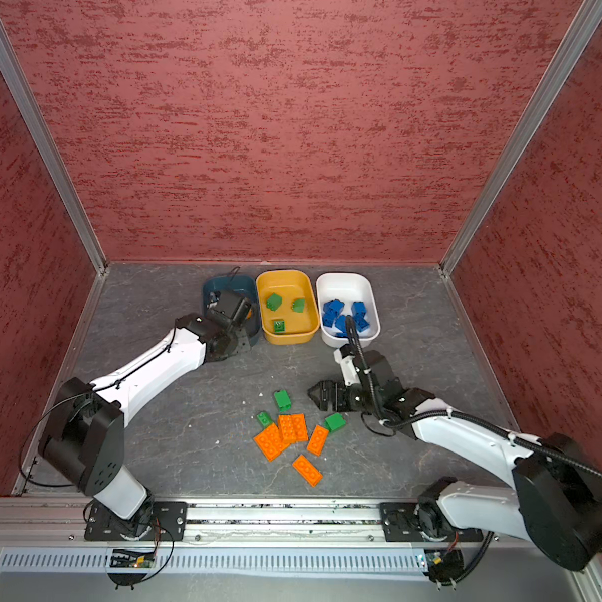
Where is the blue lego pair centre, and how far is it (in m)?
(331, 310), 1.049 m
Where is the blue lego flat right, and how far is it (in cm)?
(328, 315), 106.6 cm
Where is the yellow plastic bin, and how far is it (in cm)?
(288, 298), 113.3 cm
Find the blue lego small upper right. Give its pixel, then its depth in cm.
(358, 308), 108.9 cm
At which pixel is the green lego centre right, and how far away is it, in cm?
(283, 401), 90.5 cm
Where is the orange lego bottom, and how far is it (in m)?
(302, 464), 0.831 m
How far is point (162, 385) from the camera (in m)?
0.541
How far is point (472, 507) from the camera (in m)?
0.580
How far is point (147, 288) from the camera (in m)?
1.178
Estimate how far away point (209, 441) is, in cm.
87.2
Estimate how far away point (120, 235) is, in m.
1.189
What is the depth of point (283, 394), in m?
0.919
